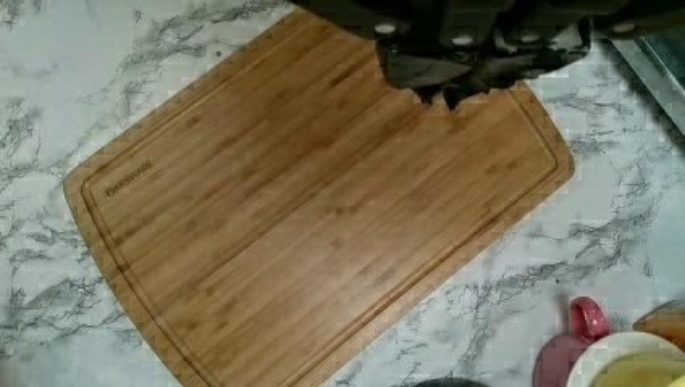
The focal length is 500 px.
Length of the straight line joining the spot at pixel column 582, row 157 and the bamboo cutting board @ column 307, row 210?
about 0.272 m
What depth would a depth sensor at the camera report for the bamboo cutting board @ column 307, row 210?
about 0.460 m
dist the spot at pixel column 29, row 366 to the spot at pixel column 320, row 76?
about 0.375 m
